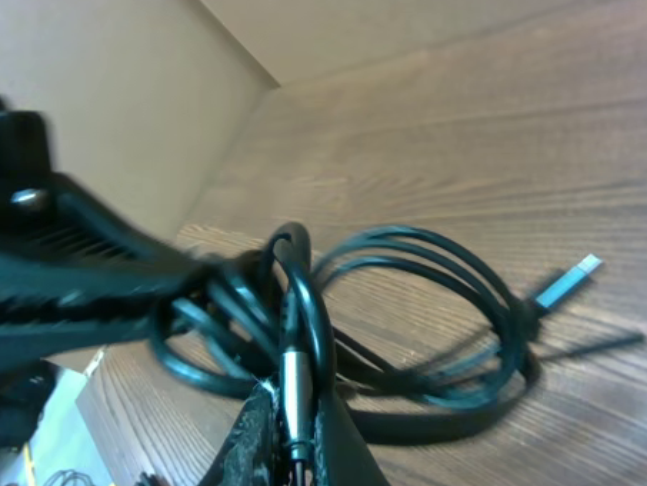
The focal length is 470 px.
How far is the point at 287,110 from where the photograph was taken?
0.97 metres

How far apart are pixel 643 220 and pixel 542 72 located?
9.55 inches

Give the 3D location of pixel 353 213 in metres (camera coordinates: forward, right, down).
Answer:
(0.632, 0.040, -0.040)

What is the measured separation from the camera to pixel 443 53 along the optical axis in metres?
0.69

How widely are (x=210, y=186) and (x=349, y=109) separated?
39.6cm

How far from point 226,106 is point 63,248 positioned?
39.92 inches

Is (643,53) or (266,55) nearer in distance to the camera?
(643,53)

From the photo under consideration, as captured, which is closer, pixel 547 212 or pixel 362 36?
pixel 547 212

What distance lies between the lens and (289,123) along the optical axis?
3.044 feet

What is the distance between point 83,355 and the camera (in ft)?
3.12

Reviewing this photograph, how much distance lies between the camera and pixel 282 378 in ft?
0.30

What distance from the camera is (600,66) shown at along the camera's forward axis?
0.48 m

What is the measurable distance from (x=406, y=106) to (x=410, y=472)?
493 millimetres

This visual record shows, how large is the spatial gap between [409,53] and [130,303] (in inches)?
29.32

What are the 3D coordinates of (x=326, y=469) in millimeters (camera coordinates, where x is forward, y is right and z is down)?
(64, 0, 31)

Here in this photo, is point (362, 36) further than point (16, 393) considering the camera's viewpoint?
No

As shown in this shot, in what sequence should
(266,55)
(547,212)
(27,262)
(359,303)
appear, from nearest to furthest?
(27,262)
(547,212)
(359,303)
(266,55)

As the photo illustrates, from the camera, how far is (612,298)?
0.36 meters

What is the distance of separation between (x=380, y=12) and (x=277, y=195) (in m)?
0.34

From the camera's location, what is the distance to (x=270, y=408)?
82 millimetres

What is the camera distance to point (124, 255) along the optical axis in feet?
0.41

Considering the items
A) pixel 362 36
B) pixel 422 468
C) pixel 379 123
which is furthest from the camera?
pixel 362 36

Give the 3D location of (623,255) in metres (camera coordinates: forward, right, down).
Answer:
(0.370, 0.237, 0.009)
